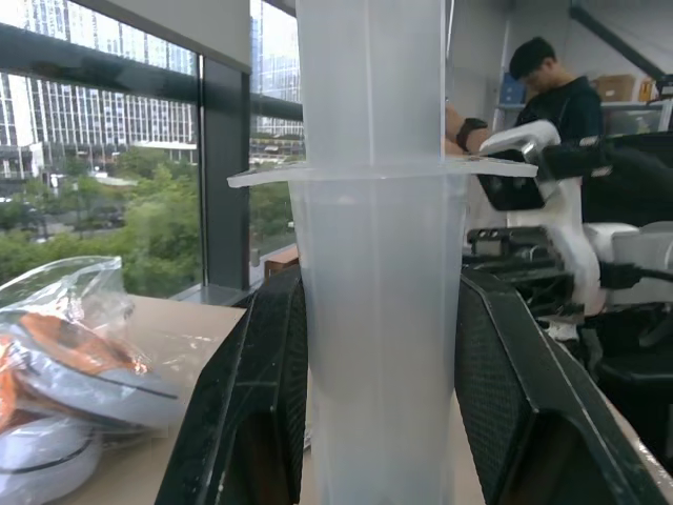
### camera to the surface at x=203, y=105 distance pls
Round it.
109 cm

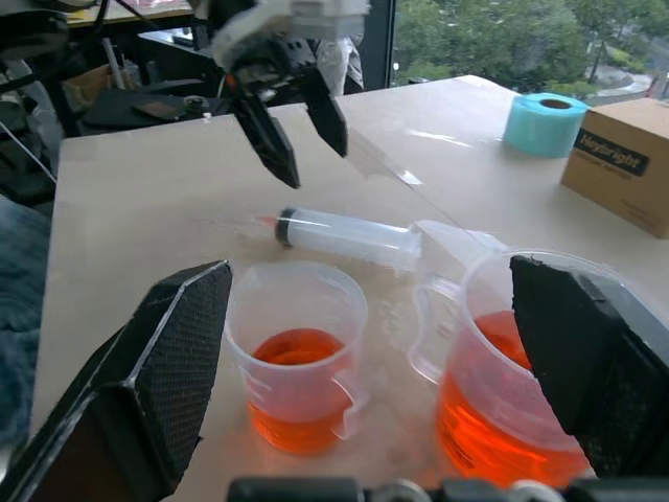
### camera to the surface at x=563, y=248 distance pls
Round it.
38 cm

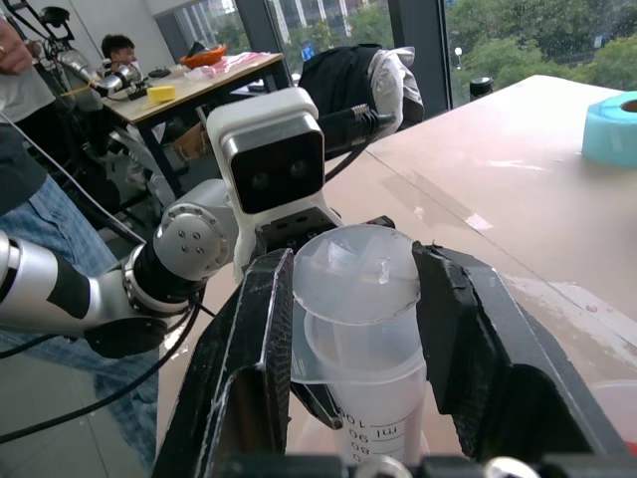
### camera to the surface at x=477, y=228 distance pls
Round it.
44 cm

